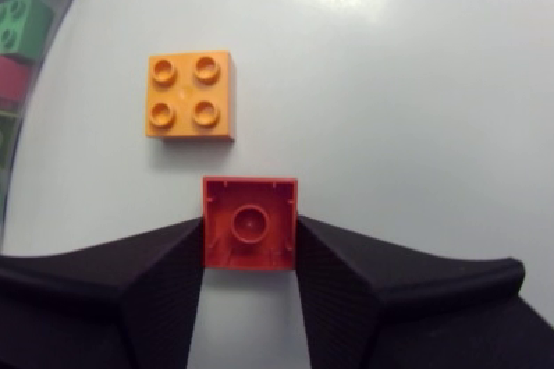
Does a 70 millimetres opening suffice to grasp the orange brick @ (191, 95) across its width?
Yep
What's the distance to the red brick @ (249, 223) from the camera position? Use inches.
4.2 inches, roughly.
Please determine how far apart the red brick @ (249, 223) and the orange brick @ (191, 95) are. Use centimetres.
Roughly 5.0 centimetres in a straight line.
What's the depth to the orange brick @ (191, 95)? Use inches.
It's about 4.4 inches away.
